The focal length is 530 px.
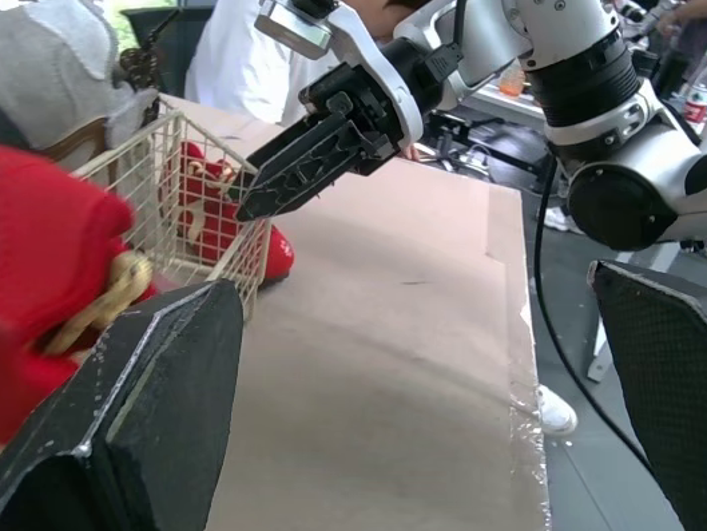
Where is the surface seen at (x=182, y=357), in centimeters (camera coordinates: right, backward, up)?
(-2.3, -7.2, -1.2)

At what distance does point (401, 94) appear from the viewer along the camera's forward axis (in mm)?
264

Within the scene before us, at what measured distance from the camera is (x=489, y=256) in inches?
20.34

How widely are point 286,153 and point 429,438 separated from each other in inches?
7.33

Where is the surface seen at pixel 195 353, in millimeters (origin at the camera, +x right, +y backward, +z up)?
(-23, -77, -13)

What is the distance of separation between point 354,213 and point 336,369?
0.225m

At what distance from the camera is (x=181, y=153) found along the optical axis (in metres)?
0.320

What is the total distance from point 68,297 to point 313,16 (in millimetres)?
186

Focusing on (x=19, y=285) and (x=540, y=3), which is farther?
(x=540, y=3)

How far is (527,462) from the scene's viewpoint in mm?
312

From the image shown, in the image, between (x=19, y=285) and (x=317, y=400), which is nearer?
(x=19, y=285)

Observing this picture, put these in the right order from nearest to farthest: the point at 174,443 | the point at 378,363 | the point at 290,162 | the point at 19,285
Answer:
the point at 174,443, the point at 19,285, the point at 290,162, the point at 378,363

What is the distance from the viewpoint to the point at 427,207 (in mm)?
584

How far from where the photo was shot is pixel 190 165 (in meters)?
0.339

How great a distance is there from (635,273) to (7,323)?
13.7 centimetres

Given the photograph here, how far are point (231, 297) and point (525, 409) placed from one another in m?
0.305

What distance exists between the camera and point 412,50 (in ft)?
0.918

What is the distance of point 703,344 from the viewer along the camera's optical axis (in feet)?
0.225

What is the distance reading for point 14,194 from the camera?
13.6 cm

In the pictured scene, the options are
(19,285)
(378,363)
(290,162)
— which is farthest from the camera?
(378,363)

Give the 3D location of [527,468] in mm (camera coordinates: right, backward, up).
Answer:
(102, -307, -119)

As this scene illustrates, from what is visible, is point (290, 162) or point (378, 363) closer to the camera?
point (290, 162)

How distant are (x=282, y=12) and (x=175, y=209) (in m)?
0.167
